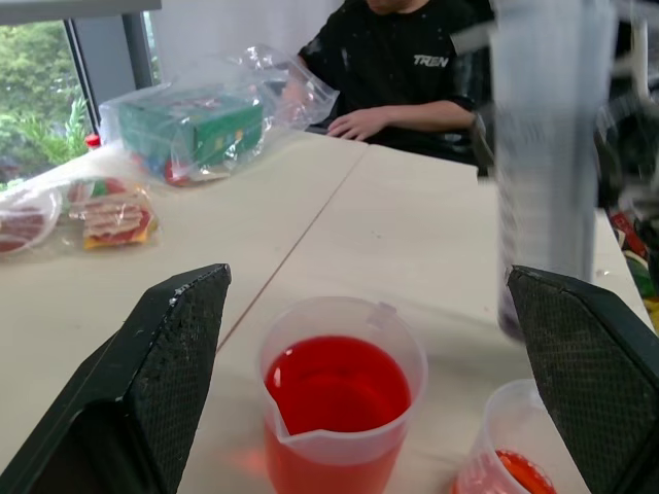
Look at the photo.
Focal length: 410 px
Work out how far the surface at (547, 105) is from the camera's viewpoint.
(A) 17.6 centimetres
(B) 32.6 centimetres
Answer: A
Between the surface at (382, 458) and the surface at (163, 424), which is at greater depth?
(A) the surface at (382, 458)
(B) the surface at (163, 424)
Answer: A
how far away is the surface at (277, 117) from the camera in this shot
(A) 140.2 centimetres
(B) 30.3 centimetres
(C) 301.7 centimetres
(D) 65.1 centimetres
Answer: D
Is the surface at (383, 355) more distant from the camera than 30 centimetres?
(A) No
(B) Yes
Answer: A
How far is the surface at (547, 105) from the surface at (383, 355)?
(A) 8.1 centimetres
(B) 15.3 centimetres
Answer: B
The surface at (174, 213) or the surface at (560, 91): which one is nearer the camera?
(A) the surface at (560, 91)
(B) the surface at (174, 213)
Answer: A
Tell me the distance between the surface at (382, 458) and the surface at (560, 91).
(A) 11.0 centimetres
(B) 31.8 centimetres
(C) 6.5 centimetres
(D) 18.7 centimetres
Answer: D
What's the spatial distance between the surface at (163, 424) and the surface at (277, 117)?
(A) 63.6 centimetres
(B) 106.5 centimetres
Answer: A
